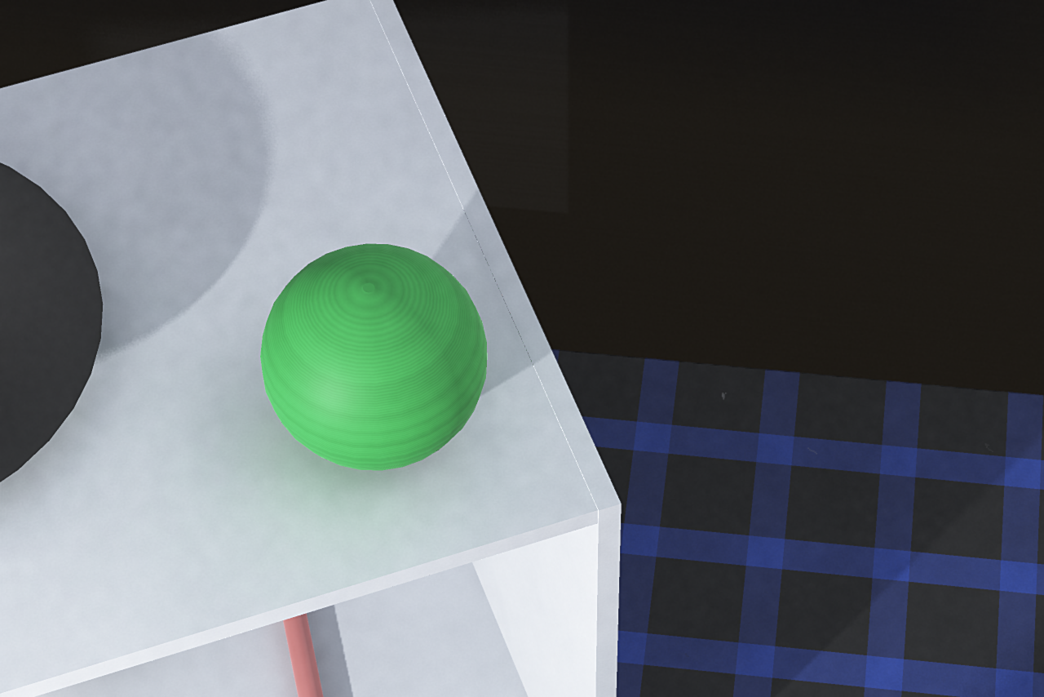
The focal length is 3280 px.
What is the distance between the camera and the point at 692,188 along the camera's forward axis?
1.360m

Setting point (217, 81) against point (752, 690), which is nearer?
point (217, 81)

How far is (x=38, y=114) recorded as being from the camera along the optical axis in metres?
1.066

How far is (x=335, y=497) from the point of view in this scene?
0.976 m

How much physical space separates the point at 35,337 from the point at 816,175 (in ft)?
1.451

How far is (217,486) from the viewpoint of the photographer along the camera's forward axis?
38.54 inches

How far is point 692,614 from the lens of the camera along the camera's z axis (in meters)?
1.212

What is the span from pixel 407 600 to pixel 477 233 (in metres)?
0.218

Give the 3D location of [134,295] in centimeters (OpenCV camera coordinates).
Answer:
(-12.1, -1.6, 102.2)

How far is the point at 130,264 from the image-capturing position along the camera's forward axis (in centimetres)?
102.9

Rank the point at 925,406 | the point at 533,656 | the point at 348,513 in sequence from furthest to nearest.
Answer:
the point at 925,406
the point at 533,656
the point at 348,513

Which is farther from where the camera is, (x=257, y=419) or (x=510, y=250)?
(x=510, y=250)

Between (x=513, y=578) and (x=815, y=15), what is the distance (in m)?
0.269

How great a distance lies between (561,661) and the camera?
1100 millimetres

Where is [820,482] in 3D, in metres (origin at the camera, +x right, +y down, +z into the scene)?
(0.113, 0.051, 1.246)

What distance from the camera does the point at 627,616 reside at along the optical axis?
3.975ft

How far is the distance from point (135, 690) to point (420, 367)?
0.299 meters
